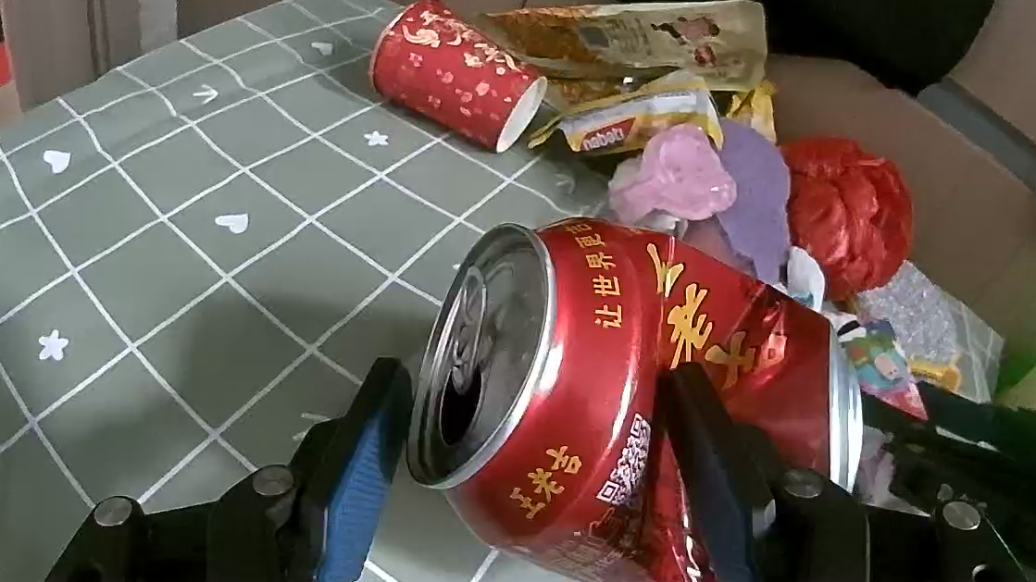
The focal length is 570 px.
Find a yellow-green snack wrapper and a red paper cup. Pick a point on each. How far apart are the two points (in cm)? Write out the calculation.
Yellow-green snack wrapper: at (646, 35), depth ≈ 31.4 cm
Red paper cup: at (456, 72), depth ≈ 29.2 cm
Gap in the image plane ≈ 11.0 cm
Depth gap = 31.4 - 29.2 = 2.2 cm
Total distance = √(gap in the image plane² + depth gap²) = √(11.0² + 2.2²) = 11.2 cm
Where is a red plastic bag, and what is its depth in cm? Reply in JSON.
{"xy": [850, 205], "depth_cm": 30.1}
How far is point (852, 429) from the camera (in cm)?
11.0
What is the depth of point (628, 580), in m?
0.103
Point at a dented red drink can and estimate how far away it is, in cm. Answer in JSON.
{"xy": [627, 411], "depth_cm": 10.1}
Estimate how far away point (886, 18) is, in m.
0.293
